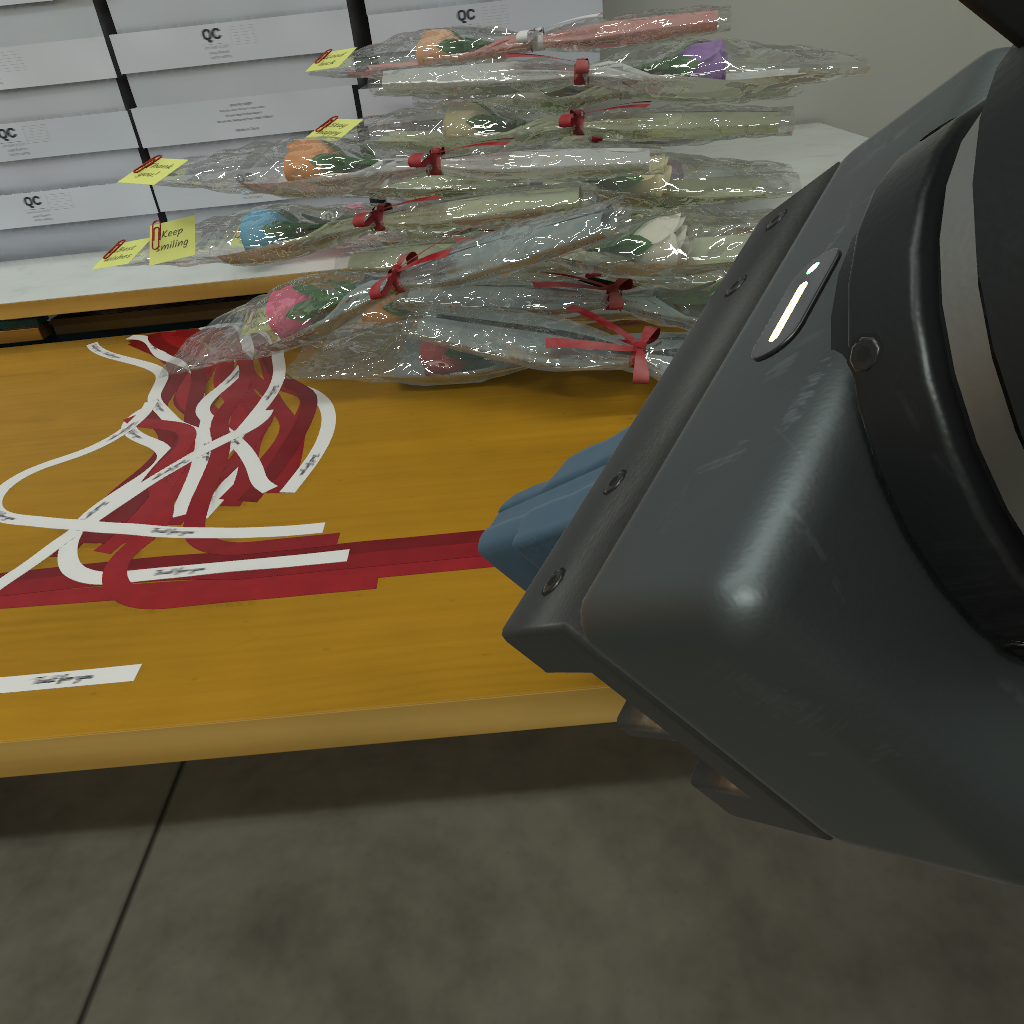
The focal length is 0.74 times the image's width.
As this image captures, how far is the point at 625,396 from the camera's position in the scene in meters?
0.600

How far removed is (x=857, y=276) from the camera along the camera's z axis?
73mm

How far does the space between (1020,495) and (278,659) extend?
14.37 inches

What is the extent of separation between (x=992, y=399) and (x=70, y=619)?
467 mm

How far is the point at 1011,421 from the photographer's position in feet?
0.199

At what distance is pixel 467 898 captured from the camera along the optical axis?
1.049m

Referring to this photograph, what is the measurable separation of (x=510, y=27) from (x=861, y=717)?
98.3 centimetres

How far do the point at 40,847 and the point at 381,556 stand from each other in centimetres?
109.9

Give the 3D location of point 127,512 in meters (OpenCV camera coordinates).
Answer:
(-0.260, 0.000, 0.516)

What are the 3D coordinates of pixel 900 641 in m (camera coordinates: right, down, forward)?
(0.036, 0.012, 0.070)

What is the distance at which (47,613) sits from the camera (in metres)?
0.432

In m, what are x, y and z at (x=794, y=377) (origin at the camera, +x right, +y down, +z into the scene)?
(0.030, -0.014, 0.081)

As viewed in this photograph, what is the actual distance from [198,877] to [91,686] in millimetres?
895

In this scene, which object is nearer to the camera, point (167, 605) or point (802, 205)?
point (802, 205)

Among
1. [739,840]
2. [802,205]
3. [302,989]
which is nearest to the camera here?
[802,205]

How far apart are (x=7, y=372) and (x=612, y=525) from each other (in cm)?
87.5

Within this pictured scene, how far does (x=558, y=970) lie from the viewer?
96.0cm

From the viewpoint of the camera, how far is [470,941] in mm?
1000

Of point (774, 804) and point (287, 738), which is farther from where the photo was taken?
point (287, 738)

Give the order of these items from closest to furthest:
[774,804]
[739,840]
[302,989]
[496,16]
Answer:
[774,804], [496,16], [302,989], [739,840]

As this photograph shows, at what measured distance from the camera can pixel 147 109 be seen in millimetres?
903

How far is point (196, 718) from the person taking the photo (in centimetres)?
35.4

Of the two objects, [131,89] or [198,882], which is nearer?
[131,89]
